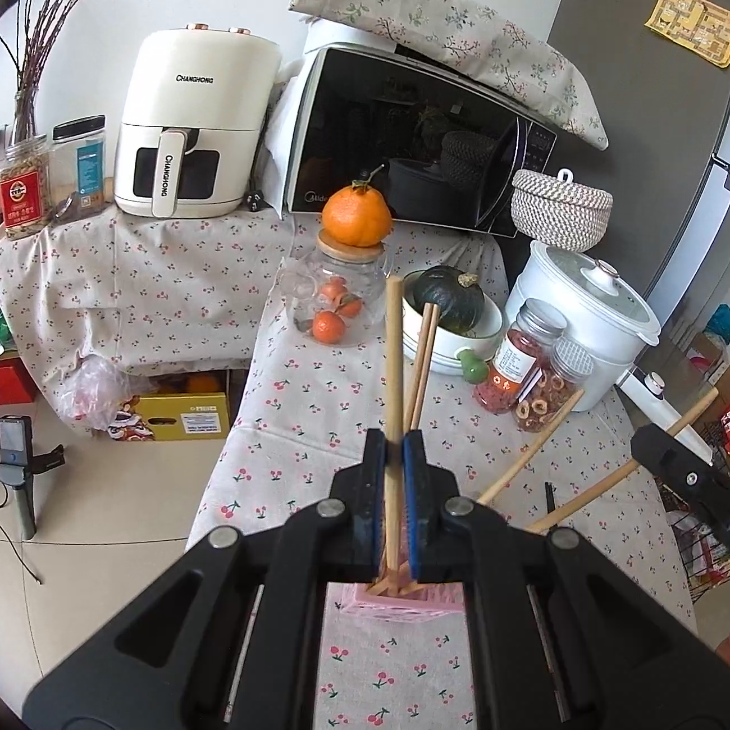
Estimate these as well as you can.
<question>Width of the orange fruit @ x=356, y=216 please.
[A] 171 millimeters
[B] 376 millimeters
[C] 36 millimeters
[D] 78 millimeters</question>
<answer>D</answer>
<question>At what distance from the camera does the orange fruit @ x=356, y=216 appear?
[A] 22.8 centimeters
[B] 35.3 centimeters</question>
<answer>B</answer>
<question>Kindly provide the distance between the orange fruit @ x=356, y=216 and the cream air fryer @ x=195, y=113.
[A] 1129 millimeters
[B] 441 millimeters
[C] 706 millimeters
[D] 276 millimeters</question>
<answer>D</answer>
